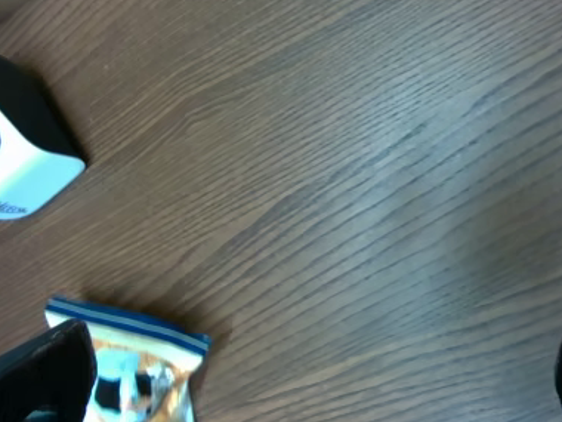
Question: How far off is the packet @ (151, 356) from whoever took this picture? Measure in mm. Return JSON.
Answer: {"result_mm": 349}

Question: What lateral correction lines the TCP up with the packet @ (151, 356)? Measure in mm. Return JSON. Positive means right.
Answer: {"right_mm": -126}

